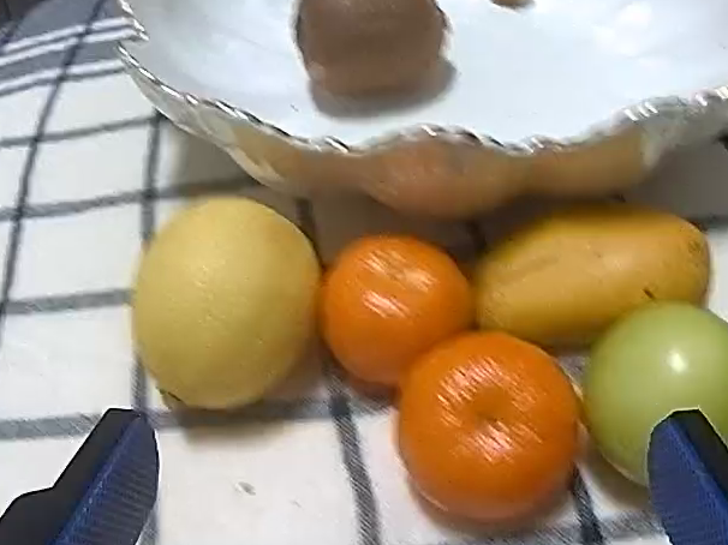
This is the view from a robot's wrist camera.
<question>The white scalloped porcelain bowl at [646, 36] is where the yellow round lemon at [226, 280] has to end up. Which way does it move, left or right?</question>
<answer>right</answer>
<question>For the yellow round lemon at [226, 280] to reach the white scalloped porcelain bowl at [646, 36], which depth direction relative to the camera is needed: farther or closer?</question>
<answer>farther</answer>
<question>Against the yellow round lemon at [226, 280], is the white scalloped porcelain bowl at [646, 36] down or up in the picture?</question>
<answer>up</answer>
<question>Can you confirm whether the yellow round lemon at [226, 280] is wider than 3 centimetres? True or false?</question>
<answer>true</answer>
